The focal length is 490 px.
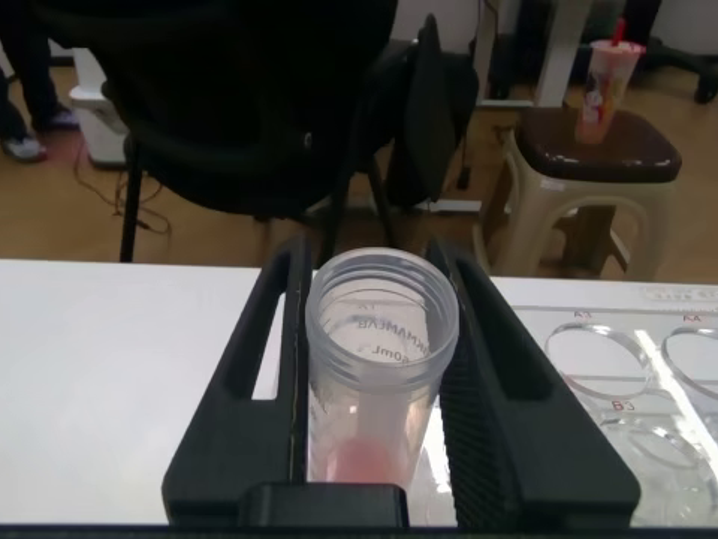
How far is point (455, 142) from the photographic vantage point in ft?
3.81

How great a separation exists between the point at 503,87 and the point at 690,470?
8.324 feet

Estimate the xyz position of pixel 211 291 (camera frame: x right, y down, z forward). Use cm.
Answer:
(-8.5, 1.3, 27.5)

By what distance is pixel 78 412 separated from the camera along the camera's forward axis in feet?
0.70

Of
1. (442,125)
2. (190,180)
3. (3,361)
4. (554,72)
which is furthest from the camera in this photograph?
(554,72)

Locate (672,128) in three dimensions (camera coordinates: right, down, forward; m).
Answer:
(1.359, -0.614, 2.182)

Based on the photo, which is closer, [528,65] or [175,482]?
[175,482]

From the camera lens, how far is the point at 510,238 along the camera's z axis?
105.4 centimetres

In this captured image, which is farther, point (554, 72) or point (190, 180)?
point (554, 72)

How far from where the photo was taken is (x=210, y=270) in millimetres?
290

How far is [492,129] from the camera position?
2.18 m

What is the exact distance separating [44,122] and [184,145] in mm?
1689

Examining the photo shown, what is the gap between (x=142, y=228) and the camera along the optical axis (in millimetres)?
1544

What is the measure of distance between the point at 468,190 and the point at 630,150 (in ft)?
2.67

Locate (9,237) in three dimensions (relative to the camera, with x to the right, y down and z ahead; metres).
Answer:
(-1.127, -0.104, 1.493)

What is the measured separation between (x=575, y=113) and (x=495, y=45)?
56.75 inches

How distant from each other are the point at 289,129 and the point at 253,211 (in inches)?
7.65

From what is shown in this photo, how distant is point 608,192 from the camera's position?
3.138 feet

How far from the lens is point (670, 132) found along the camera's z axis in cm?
214.2

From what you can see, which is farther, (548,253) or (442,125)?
(548,253)

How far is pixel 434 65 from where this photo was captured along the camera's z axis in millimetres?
934

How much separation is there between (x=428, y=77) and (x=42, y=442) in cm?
87.6

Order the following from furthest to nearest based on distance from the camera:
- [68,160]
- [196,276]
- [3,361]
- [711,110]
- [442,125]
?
[711,110] > [68,160] > [442,125] > [196,276] > [3,361]
